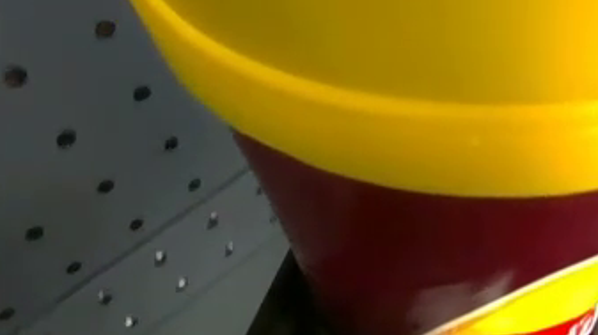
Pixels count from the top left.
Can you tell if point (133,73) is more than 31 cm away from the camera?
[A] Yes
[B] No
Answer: B
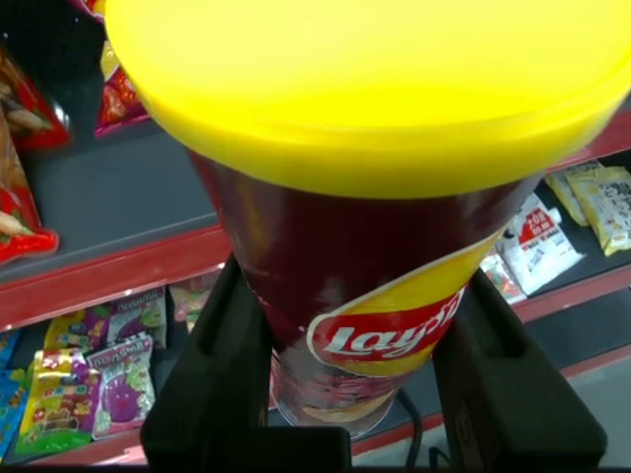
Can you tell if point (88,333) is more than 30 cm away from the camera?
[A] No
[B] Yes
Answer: B
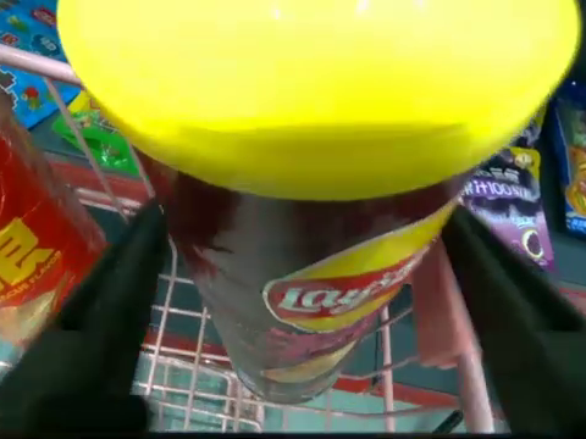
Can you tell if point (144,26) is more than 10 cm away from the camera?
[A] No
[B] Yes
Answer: A
